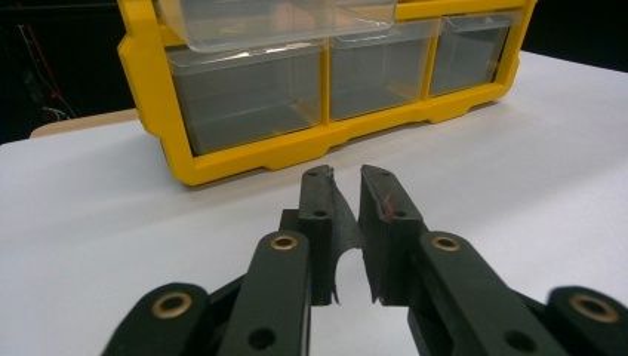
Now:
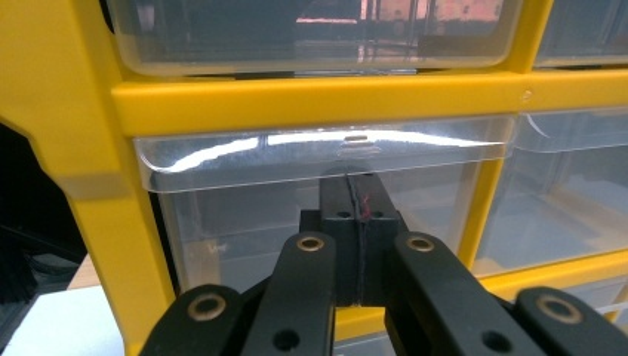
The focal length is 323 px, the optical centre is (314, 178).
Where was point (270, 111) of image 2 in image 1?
out of view
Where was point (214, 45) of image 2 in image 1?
out of view
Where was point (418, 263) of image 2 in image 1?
on the gripper
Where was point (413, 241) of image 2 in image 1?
on the gripper
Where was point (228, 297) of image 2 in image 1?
on the gripper
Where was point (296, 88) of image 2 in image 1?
out of view
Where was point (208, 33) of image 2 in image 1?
out of view
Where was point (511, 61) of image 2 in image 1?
out of view
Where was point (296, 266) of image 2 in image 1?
on the gripper
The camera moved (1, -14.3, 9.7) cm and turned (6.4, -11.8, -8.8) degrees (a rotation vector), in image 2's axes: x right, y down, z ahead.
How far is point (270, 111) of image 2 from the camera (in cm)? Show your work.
Match in image 1: out of view, so can't triangulate
Estimated depth ≈ 8.4 cm
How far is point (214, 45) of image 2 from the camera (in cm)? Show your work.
Match in image 1: out of view, so can't triangulate
Estimated depth ≈ 8.0 cm
